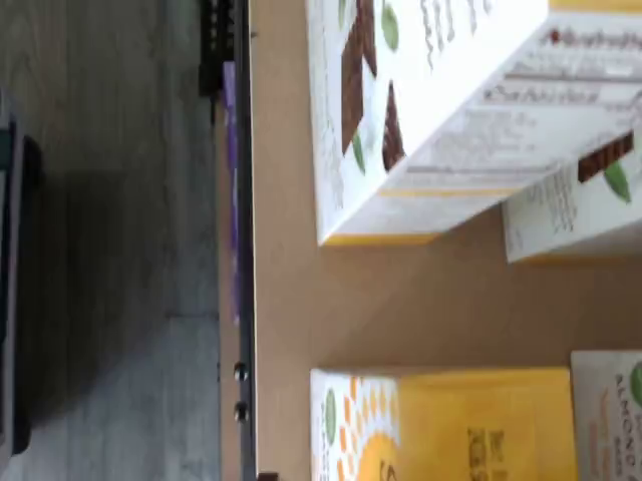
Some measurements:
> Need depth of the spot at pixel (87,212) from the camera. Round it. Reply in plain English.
The distance between the camera and the spot at pixel (87,212) comes out to 96 cm.
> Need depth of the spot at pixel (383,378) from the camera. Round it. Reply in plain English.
The distance between the camera and the spot at pixel (383,378) comes out to 15 cm.
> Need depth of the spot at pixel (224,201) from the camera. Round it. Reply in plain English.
The distance between the camera and the spot at pixel (224,201) comes out to 94 cm.
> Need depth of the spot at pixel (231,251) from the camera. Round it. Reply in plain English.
The distance between the camera and the spot at pixel (231,251) comes out to 79 cm.
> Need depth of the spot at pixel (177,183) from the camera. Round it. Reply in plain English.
The distance between the camera and the spot at pixel (177,183) comes out to 100 cm.
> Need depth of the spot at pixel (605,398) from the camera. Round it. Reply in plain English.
The distance between the camera and the spot at pixel (605,398) comes out to 27 cm.
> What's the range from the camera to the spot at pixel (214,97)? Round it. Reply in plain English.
Seen from the camera, the spot at pixel (214,97) lies at a depth of 99 cm.
